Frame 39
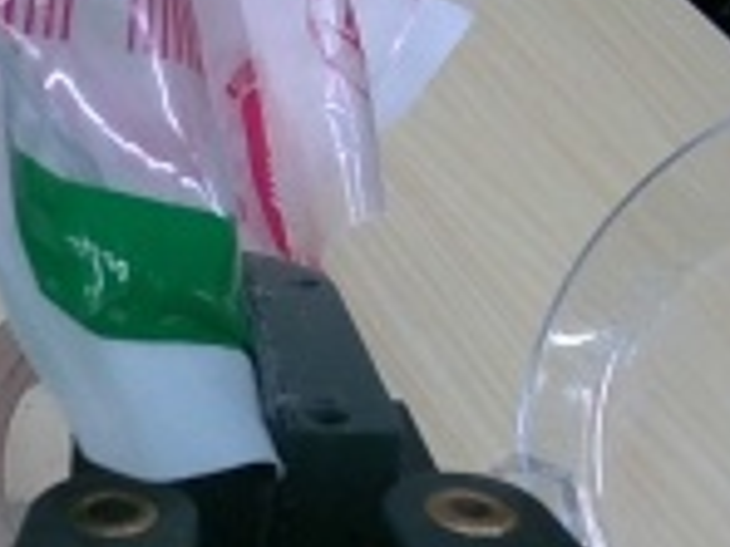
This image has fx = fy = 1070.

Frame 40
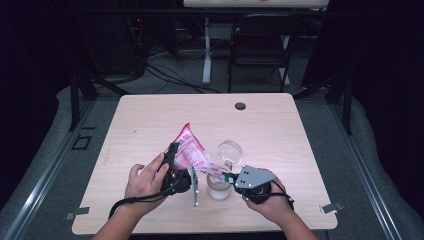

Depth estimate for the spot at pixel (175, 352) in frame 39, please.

91 mm

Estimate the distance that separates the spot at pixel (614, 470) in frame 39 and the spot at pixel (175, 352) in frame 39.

103 mm

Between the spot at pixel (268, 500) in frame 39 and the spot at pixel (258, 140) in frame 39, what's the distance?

55 mm

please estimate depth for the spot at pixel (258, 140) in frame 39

128 mm

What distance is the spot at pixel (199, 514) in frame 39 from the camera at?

75 mm

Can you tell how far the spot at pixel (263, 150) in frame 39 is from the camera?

130 mm

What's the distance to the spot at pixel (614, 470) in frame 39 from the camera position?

176 mm

